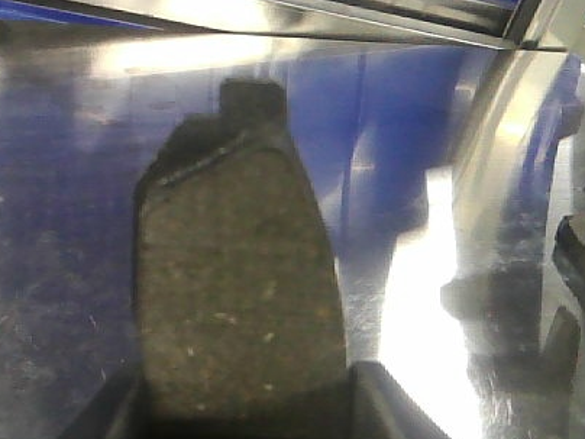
Q: Is distance camera to the point at <461, 181> smaller than 100 centimetres? Reply YES or NO.
A: YES
Q: i need the depth for the point at <301, 86>
A: Looks like 64.5 centimetres.
Q: Estimate how far the point at <461, 181> lies from the point at <173, 216> in the physical scene.
A: It's about 50.9 centimetres.
Q: Which one is more distant from the lens: the point at <173, 216> or the point at <320, 139>?
A: The more distant is the point at <320, 139>.
Q: whether the point at <57, 413> is farther from the viewer than the point at <233, 168>
Reply YES or NO.
A: YES
